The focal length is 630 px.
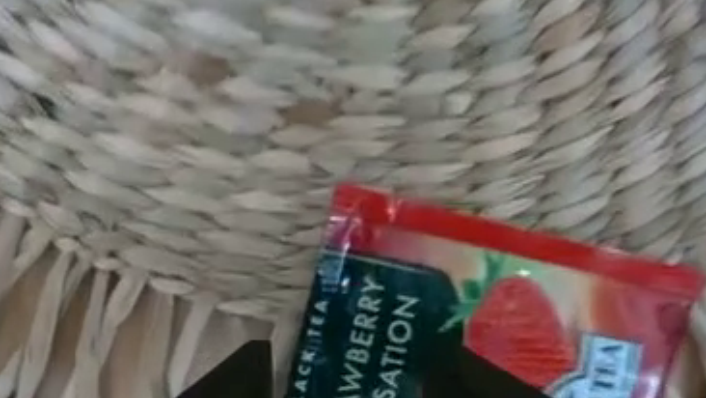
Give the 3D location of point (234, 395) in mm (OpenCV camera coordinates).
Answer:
(-16, 26, 78)

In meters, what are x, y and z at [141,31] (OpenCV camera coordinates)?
(-0.036, -0.028, 0.107)

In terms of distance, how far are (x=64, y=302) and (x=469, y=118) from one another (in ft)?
0.27

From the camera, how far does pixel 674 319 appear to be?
12.6 cm

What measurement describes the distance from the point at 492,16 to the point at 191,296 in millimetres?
74

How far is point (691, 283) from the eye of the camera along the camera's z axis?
0.13m

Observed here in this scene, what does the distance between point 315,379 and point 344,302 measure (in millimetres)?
16

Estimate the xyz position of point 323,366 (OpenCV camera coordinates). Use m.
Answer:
(-0.006, 0.031, 0.115)

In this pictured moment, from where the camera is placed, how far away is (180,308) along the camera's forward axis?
114 mm

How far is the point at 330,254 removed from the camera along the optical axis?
0.12 m

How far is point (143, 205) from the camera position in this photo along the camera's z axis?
110 mm

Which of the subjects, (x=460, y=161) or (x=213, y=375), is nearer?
(x=213, y=375)

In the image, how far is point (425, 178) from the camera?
0.12m

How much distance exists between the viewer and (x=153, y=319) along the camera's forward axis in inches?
4.44

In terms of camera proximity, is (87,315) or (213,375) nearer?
(213,375)

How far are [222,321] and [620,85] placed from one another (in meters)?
0.09

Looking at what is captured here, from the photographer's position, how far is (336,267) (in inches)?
4.53

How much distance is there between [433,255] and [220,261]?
4.0 centimetres

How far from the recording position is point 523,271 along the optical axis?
12.2 cm

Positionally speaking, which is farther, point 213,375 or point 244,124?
point 244,124

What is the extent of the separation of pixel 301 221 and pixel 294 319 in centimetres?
1.9
